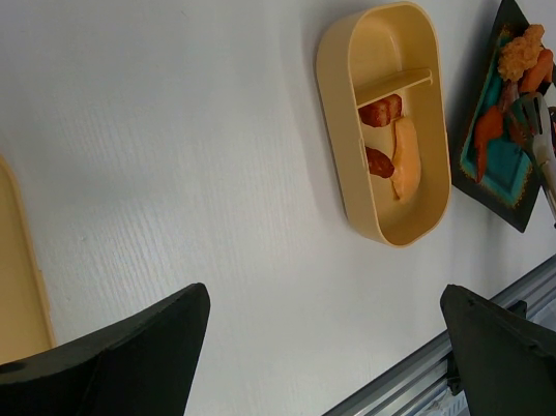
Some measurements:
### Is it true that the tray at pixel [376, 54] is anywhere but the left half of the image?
Yes.

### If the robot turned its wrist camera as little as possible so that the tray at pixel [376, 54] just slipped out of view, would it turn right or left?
Left.

